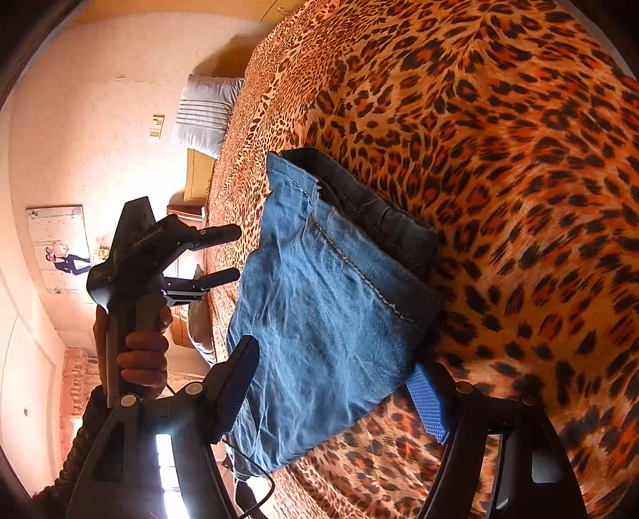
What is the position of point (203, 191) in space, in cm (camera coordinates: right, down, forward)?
(-90.4, -61.6, 159.1)

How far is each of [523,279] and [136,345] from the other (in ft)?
0.78

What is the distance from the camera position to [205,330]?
0.85 metres

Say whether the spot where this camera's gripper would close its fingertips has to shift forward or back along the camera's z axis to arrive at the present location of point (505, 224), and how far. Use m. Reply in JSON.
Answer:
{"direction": "back", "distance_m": 0.058}

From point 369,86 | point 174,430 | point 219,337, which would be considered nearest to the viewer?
point 174,430

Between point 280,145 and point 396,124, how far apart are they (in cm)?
19.6

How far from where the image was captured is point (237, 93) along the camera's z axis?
37.72 inches

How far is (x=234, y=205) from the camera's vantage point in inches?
19.86

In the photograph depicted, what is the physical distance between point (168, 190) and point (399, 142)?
1917mm

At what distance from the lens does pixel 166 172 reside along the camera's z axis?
1.39 m

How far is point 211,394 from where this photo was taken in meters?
0.07

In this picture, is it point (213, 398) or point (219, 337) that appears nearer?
point (213, 398)

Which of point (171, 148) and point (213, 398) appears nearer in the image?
point (213, 398)

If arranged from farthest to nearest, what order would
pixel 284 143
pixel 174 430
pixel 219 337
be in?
pixel 219 337 > pixel 284 143 > pixel 174 430

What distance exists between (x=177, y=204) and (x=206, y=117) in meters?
0.82

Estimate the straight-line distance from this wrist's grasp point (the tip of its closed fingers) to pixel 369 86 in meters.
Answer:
0.17

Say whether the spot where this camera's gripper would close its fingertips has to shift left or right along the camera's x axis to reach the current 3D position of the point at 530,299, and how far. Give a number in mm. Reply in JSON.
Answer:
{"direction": "right", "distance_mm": 70}

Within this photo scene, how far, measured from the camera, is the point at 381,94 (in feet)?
0.40

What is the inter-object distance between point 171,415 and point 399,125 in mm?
169

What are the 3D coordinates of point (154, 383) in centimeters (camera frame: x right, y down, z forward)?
(-13.7, 8.7, 14.8)

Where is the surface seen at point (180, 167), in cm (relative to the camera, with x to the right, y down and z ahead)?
(-102.8, -76.5, 141.0)

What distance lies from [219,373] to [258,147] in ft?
1.29

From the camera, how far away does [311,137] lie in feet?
0.66

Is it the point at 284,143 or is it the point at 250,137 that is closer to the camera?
the point at 284,143

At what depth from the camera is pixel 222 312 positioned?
1.977 feet

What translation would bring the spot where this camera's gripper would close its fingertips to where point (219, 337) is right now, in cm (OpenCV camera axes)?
(-30.9, 14.7, 52.3)

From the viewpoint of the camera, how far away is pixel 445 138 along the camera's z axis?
0.09m
